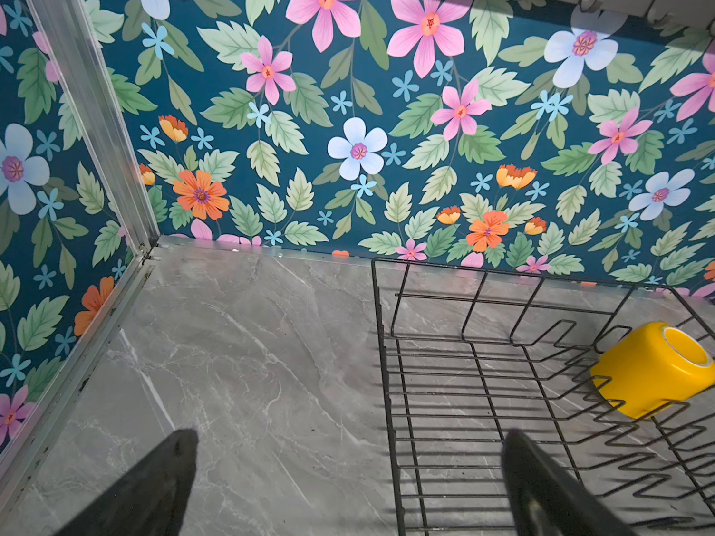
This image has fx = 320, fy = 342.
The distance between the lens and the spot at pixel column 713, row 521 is 38.0 cm.
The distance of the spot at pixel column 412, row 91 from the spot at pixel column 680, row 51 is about 32.5 cm.
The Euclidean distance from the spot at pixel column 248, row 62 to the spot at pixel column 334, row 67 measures 10.8 cm.
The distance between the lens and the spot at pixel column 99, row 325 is 44.4 cm.
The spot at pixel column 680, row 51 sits 40.1 cm from the camera.
